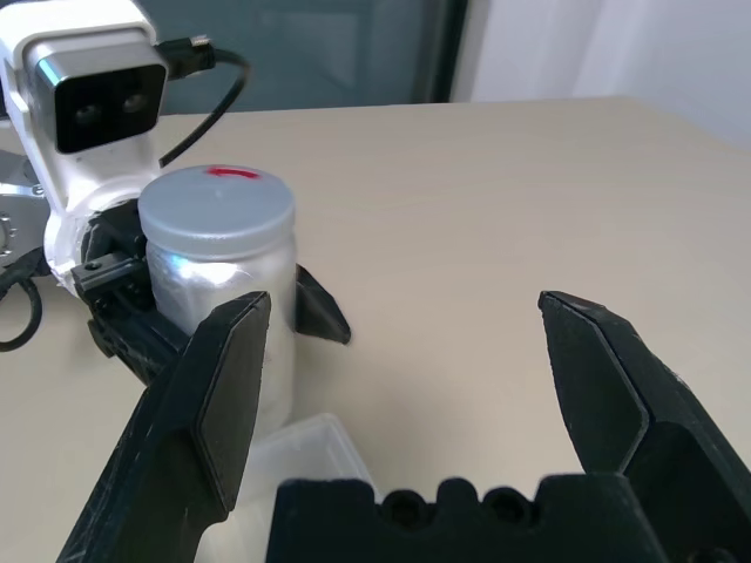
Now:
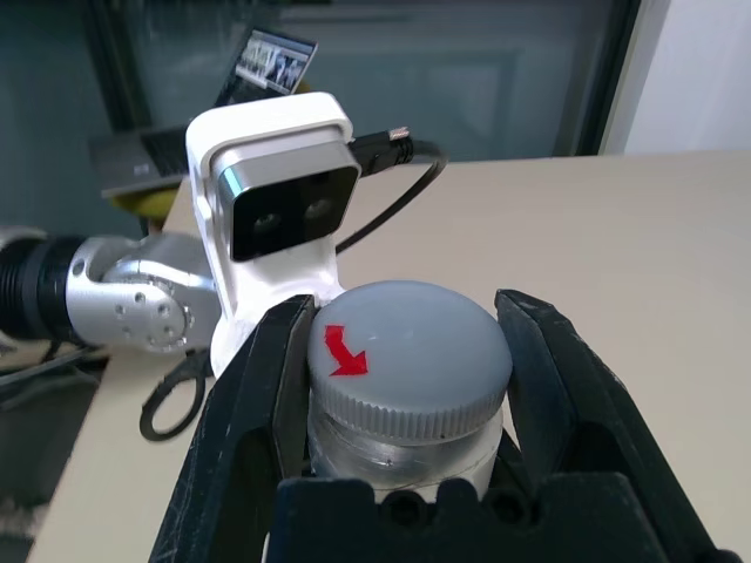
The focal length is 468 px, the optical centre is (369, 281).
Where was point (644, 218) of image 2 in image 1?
[480, 156]
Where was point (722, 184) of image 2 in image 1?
[543, 127]
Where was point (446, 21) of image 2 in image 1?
out of view
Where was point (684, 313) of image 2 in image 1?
[504, 231]
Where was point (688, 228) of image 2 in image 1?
[513, 163]
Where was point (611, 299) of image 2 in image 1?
[447, 223]
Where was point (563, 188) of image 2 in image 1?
[413, 131]
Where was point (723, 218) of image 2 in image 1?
[541, 155]
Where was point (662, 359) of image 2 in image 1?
[483, 267]
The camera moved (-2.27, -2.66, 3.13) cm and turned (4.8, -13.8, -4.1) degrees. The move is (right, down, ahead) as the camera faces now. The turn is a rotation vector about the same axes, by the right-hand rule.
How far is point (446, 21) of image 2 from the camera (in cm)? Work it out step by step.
In image 1: out of view, so can't triangulate
Estimated depth ≈ 88.4 cm
